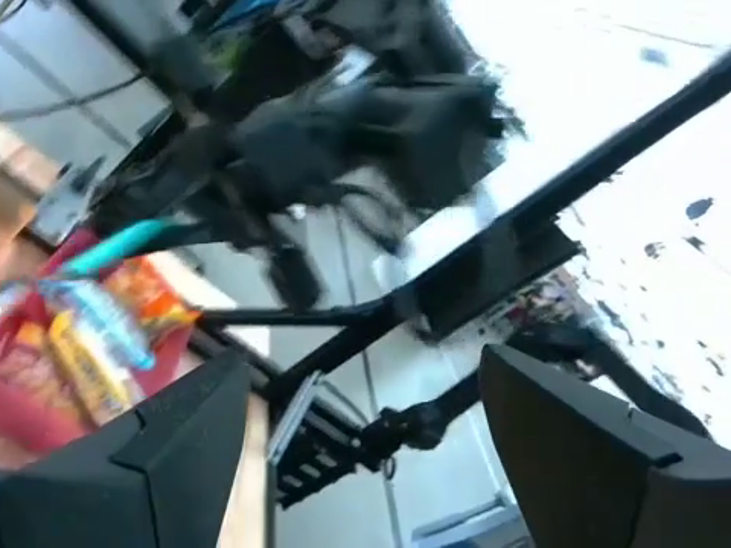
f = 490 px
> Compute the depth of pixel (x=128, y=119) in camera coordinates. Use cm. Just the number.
267.2
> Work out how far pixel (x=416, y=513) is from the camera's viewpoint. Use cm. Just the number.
275.5
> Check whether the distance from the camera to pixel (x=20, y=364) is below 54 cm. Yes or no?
Yes
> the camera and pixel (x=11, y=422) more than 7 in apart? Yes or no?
Yes
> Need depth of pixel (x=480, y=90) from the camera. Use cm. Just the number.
28.4
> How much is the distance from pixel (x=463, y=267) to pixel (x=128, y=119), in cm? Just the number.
261.0
